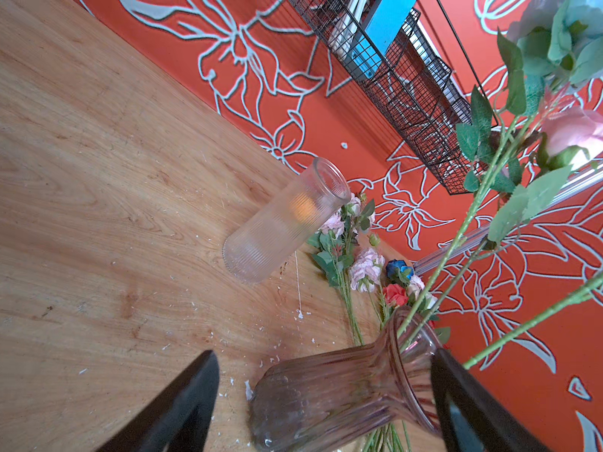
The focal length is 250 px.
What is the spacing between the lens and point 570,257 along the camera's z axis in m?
0.635

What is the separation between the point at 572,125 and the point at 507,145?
61mm

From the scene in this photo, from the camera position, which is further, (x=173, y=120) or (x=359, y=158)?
(x=359, y=158)

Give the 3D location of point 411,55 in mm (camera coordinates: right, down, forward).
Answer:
(227, -326, 490)

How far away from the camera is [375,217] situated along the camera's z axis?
817mm

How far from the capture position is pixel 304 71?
540 millimetres

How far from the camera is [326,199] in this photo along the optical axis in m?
0.301

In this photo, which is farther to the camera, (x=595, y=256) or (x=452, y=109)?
(x=595, y=256)

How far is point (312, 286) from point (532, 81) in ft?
1.367

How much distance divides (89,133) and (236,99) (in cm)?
30.6

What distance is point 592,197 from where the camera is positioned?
0.645 meters

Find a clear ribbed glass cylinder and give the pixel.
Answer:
(288, 223)

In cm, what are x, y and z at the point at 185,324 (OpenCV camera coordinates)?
(-13.4, 10.8, 31.7)

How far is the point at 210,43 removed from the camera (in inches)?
20.25

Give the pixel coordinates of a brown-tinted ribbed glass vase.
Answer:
(338,394)

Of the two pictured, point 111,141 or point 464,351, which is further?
point 464,351

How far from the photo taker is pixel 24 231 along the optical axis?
0.871 ft

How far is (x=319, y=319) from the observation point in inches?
18.33

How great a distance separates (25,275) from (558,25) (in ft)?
1.594
